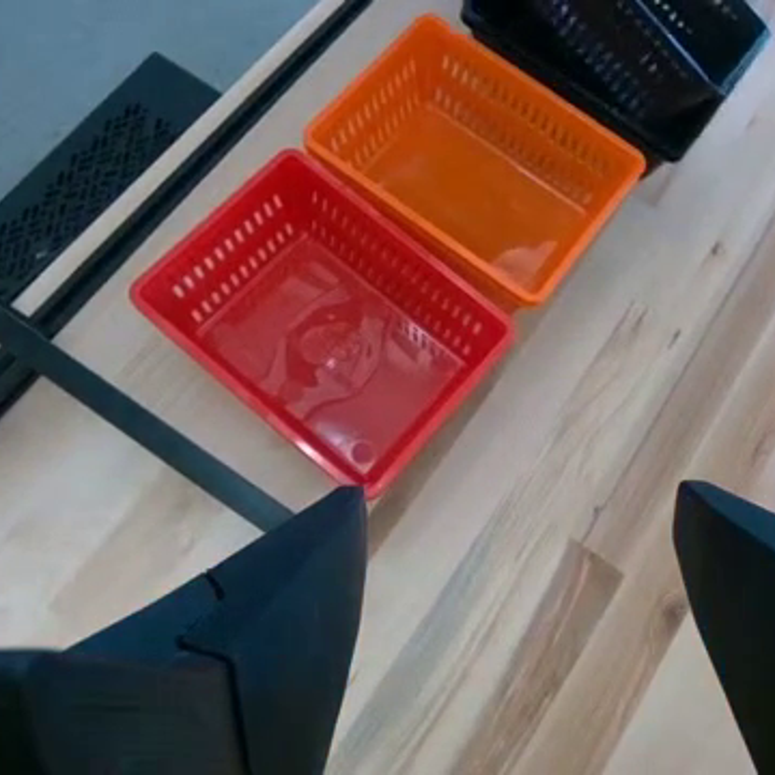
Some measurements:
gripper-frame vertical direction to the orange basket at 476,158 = up
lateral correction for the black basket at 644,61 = right
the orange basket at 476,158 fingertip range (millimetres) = 368
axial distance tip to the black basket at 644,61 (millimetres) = 307
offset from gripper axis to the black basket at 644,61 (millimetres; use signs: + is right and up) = 88, 96
